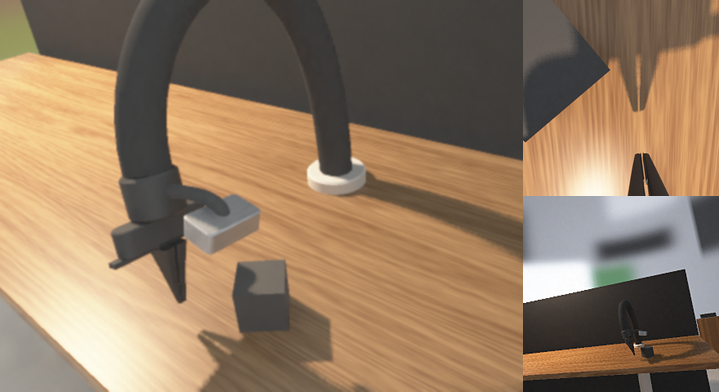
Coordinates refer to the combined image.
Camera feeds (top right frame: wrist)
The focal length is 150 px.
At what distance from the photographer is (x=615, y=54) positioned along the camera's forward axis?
12.4 cm

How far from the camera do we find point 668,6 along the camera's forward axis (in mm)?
122

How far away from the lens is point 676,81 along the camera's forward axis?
133 mm

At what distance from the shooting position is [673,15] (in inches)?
4.85

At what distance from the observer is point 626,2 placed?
118 mm

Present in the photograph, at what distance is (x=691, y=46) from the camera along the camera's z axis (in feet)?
0.42

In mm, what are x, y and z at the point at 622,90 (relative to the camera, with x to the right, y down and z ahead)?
(1, -7, 129)

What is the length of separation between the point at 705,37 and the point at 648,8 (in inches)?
2.15

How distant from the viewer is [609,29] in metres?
0.12

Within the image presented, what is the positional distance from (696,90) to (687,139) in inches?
1.86

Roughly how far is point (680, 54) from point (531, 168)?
16.1 centimetres

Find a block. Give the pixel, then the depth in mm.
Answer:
[539, 64], 69 mm

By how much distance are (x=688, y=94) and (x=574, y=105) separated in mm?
100

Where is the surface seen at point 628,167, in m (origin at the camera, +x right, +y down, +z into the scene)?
(0.007, 0.065, 0.142)

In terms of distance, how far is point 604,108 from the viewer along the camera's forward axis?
0.13 metres
